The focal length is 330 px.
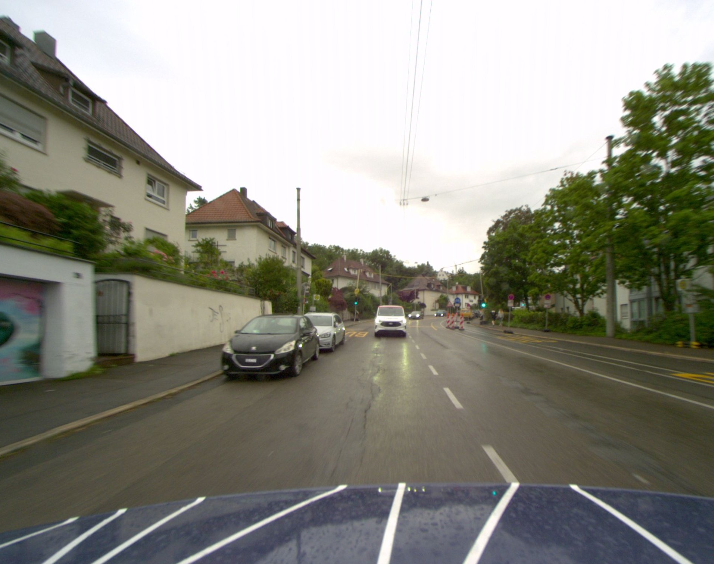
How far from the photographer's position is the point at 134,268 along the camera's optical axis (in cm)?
1008

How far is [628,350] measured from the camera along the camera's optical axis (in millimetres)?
11014

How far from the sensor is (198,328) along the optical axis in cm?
1229

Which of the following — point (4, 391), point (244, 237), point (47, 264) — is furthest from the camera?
point (244, 237)

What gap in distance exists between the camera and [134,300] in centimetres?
969

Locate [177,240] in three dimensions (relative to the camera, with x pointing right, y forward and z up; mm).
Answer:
(-10120, 21517, 2277)

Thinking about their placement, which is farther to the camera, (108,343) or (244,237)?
(244,237)

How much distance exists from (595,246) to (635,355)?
4914 mm

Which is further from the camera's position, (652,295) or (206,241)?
(206,241)

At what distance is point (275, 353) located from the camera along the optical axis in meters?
7.64

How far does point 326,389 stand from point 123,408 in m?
3.47

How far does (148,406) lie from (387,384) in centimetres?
453

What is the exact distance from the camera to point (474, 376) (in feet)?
26.1

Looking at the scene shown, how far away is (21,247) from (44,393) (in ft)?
9.44

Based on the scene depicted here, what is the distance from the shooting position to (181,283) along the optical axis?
1179 cm

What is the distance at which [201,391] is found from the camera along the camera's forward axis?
7.38m

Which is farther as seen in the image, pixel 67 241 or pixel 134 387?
pixel 67 241

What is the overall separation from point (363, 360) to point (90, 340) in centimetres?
696

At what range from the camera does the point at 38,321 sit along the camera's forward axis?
7639mm

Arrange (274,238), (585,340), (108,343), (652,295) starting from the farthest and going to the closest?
(274,238), (652,295), (585,340), (108,343)

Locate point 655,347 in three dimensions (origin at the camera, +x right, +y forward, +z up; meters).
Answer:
(11.95, 11.62, -2.54)

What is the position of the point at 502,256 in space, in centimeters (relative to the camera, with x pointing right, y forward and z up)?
(1621, 3524, 278)

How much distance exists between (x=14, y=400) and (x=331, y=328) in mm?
8359
